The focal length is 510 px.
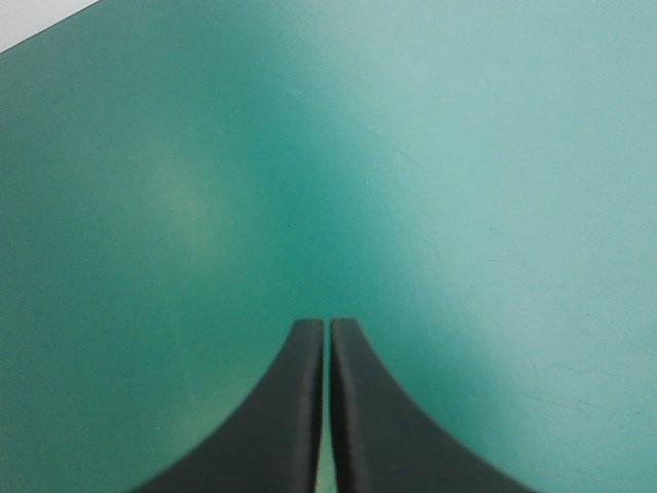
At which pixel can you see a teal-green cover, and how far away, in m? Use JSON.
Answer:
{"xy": [462, 154], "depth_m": 0.388}

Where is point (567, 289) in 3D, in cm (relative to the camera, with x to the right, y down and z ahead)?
(16.5, 4.6, 34.9)

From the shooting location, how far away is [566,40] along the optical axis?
39.0cm

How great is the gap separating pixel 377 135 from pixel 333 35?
104mm

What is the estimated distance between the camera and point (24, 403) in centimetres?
43.0

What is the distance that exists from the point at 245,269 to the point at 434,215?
0.155m

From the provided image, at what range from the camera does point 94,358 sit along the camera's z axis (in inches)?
16.66

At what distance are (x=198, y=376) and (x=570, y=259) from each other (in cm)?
28.7

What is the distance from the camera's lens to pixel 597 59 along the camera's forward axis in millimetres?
380

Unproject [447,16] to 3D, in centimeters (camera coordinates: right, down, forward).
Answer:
(10.1, -16.8, 42.1)

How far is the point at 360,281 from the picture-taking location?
38.4cm

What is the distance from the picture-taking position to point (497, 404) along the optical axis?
34.2 cm

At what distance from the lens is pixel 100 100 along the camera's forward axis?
1.612 ft

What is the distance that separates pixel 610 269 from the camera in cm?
34.5

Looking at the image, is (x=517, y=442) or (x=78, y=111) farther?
(x=78, y=111)

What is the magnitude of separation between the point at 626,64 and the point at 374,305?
255 millimetres
